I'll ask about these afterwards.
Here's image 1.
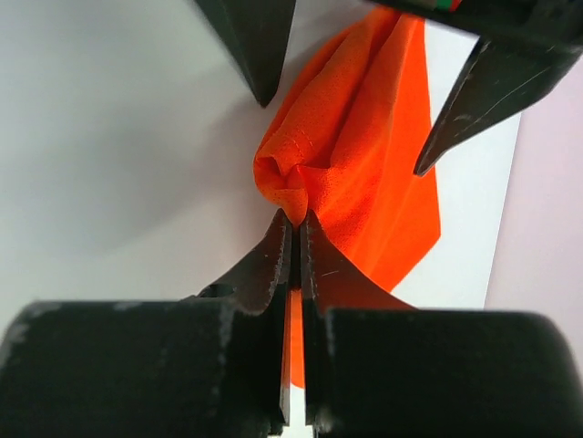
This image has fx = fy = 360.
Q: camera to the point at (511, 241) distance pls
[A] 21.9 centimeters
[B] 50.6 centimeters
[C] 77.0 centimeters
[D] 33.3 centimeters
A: B
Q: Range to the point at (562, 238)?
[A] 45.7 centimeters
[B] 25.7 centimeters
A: A
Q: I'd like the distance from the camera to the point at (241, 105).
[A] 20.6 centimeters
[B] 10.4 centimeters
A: A
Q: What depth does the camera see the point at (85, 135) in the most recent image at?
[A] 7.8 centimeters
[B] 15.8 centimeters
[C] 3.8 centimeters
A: B
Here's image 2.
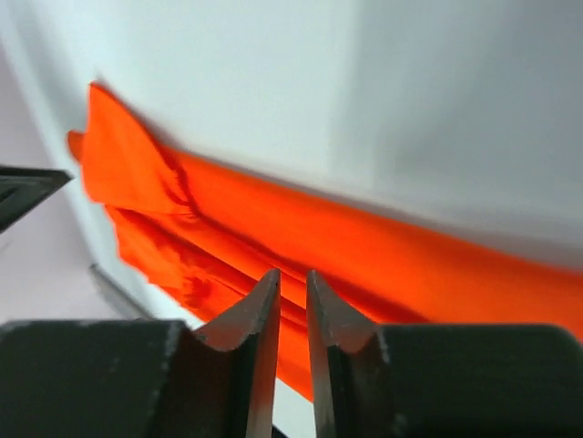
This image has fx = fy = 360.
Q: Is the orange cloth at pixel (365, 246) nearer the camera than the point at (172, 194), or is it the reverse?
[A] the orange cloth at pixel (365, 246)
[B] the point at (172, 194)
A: A
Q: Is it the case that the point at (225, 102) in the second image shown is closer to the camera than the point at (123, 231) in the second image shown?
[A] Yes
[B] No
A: A
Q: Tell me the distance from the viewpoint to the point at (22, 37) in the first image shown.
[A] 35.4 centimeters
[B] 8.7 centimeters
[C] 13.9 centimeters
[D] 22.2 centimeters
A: C
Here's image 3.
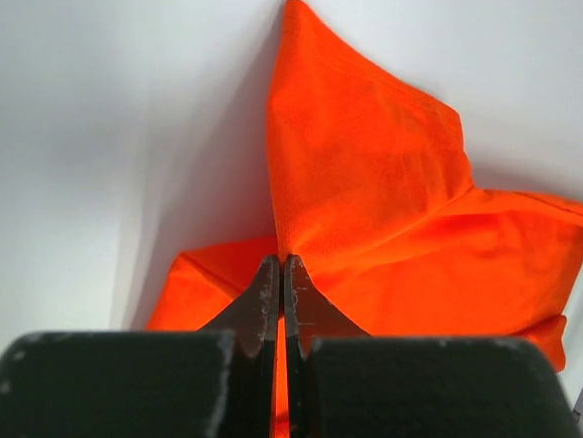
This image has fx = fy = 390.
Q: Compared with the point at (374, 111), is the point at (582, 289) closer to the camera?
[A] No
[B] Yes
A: A
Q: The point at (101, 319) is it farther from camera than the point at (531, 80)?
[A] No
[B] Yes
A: A
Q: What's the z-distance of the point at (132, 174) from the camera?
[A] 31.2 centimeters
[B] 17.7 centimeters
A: B
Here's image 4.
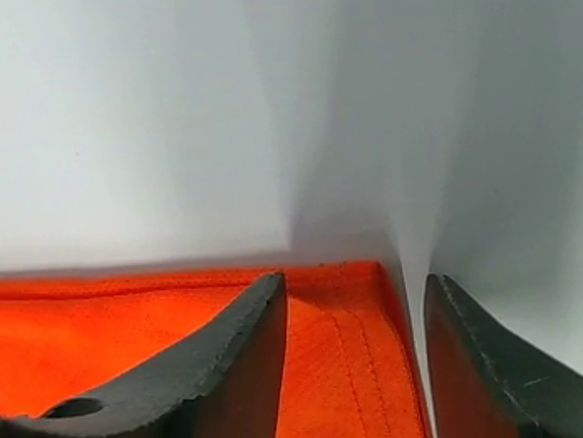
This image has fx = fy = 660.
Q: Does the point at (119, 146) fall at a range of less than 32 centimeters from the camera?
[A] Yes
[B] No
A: A
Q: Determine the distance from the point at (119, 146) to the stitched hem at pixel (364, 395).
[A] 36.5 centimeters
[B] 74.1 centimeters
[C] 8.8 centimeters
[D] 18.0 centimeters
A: C
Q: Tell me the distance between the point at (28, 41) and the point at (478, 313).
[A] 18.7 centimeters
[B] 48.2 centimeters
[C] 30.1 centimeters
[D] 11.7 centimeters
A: D
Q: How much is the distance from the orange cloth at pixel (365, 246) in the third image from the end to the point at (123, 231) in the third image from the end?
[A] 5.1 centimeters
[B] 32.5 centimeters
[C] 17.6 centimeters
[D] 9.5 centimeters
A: B
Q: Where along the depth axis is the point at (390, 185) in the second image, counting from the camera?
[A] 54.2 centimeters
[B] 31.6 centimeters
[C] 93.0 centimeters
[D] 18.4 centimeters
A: D
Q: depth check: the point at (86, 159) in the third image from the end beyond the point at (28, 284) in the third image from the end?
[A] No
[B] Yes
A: A
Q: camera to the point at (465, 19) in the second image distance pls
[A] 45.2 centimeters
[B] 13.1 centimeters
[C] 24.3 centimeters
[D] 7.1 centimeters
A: B
